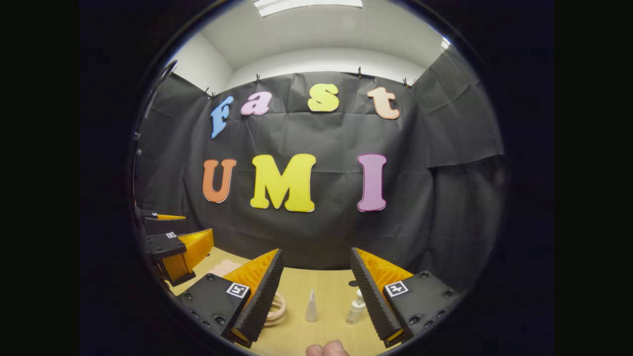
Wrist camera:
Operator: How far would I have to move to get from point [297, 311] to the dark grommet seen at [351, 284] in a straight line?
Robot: roughly 13.0in
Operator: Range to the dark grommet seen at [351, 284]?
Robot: roughly 26.4in
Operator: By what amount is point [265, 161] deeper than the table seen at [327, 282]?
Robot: roughly 5.8in
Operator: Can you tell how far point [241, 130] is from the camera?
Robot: roughly 34.2in
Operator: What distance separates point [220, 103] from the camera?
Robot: roughly 35.2in
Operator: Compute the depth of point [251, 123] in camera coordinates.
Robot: roughly 33.6in
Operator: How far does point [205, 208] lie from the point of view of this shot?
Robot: roughly 36.2in
